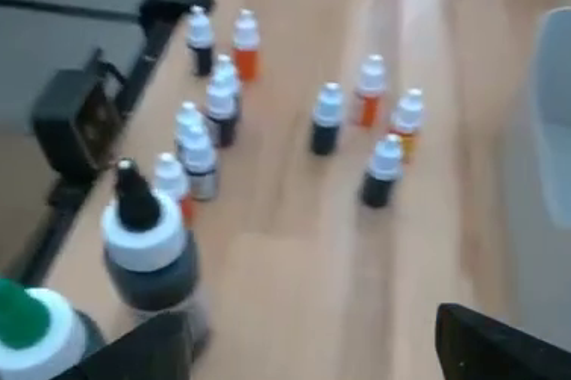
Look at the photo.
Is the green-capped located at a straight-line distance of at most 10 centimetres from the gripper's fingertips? yes
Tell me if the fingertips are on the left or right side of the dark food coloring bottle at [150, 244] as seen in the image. right
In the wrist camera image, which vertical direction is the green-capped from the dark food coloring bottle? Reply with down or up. down
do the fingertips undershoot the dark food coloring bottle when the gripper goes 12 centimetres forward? no
